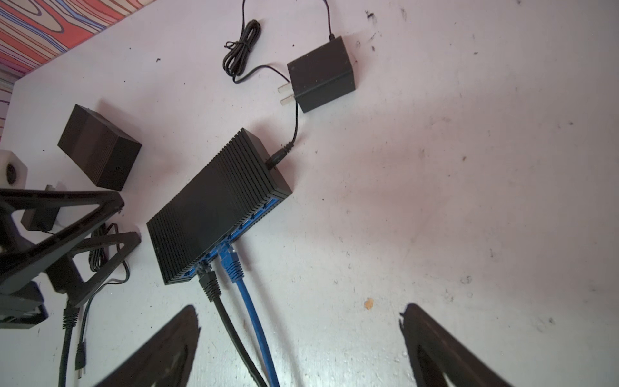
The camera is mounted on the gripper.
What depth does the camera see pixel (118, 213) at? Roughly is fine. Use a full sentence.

The depth of pixel (118, 213) is 29 cm.

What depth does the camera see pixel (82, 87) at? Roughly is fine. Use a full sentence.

The depth of pixel (82, 87) is 38 cm.

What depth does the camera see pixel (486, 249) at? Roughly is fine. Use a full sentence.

The depth of pixel (486, 249) is 14 cm.

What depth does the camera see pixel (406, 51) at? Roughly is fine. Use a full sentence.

The depth of pixel (406, 51) is 18 cm.

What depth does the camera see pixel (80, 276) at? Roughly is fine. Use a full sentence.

The depth of pixel (80, 276) is 19 cm.

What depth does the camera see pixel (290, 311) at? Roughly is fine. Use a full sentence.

The depth of pixel (290, 311) is 18 cm.

